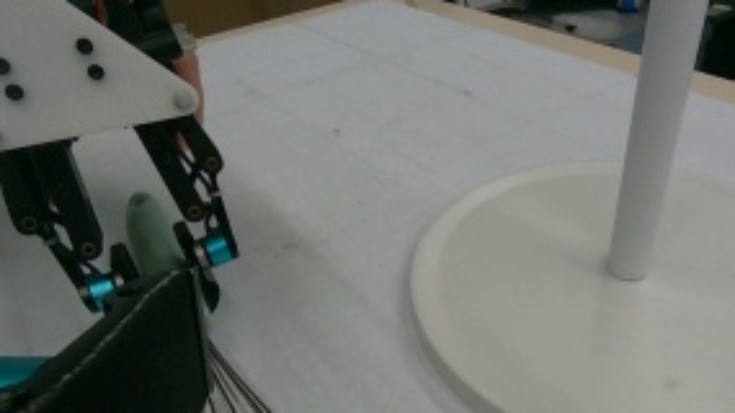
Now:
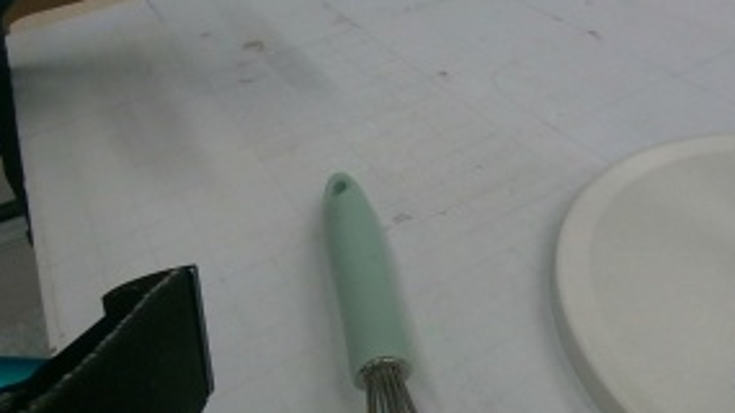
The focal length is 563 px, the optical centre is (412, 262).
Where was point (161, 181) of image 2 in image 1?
hidden
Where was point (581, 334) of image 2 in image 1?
[426, 320]
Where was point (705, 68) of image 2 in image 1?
[555, 115]
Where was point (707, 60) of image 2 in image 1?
[558, 109]
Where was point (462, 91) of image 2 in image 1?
[352, 144]
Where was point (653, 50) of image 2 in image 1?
[515, 103]
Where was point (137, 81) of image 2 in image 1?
hidden
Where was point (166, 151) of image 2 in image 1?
hidden
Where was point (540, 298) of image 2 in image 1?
[400, 300]
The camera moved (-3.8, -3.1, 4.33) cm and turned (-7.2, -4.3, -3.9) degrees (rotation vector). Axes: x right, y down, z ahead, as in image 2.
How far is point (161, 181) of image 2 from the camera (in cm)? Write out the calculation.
Match in image 1: hidden, so can't triangulate
Estimated depth ≈ 31.4 cm
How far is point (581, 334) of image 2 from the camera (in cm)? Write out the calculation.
Match in image 1: (426, 320)
Lens distortion: small
Without the rotation = (426, 320) rotated by (7.2, 4.3, 3.9) degrees = (467, 251)
Shift in x = 467 - 581 = -114 px
Pixels from centre = 467 - 412 = 55 px
Depth = (focal length × move right - pixels from centre × move ahead) / shift = (563 × (-3.8) - 55 × 4.33) / (-114) = (-2139.4 - 238.15) / (-114) = -2377.55 / (-114) = 20.9 cm
